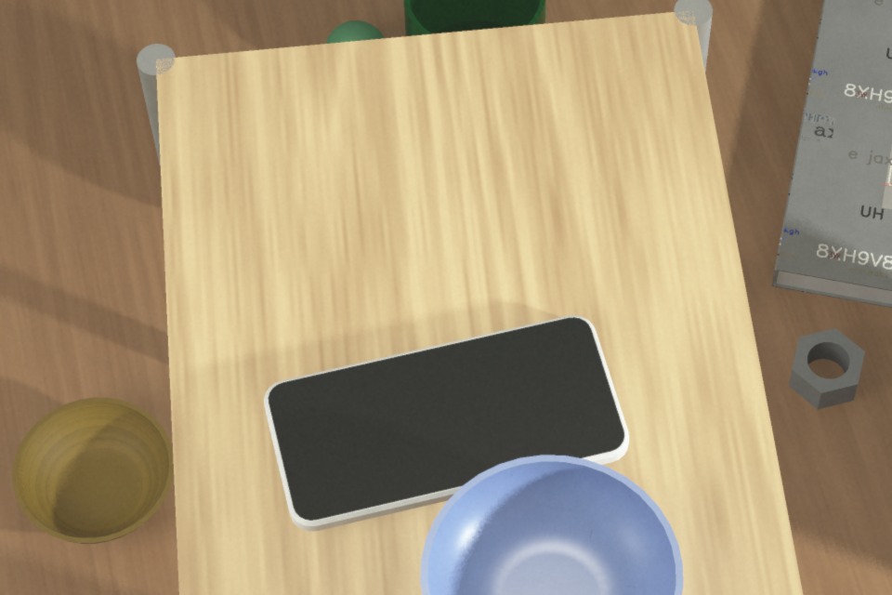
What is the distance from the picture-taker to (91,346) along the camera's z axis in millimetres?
1420

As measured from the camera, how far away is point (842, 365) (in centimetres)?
139.9

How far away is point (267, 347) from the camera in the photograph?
3.482 feet

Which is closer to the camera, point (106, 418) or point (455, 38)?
point (455, 38)

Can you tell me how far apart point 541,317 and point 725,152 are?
17.53 inches

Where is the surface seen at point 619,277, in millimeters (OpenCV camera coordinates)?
(78, -9, 1076)

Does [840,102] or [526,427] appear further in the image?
[840,102]

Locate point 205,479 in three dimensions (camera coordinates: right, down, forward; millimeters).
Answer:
(-103, 78, 1029)

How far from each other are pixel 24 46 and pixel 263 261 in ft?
1.67

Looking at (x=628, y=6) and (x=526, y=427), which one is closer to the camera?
(x=526, y=427)

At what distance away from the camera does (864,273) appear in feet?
4.63

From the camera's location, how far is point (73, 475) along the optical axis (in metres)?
1.37

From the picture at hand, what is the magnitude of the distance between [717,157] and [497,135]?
0.337 feet

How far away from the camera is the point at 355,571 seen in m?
1.01

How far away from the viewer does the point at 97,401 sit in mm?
1369

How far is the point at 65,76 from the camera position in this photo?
59.86 inches

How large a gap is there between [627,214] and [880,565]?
347mm
